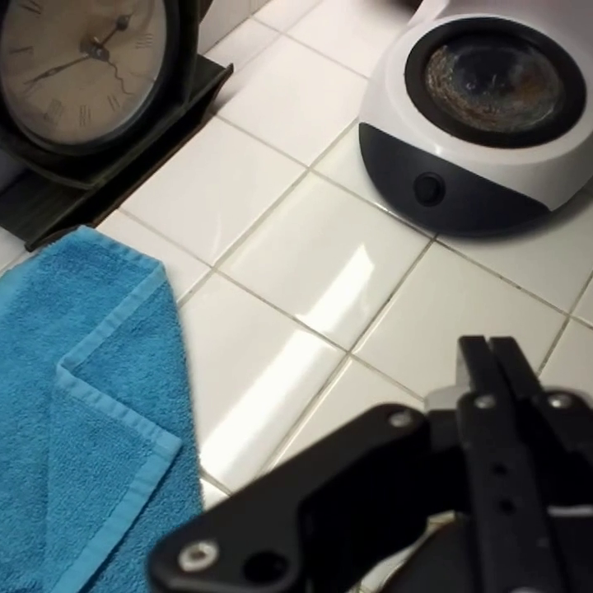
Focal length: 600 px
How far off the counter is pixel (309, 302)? 0 millimeters
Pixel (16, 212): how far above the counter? 28 millimeters
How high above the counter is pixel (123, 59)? 89 millimeters
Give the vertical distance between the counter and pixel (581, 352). 0 millimeters
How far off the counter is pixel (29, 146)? 81 millimeters
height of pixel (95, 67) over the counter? 96 millimeters
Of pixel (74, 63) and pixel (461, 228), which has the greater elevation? Pixel (74, 63)
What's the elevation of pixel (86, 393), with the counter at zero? 16 millimeters
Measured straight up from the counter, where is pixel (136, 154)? 26 millimeters
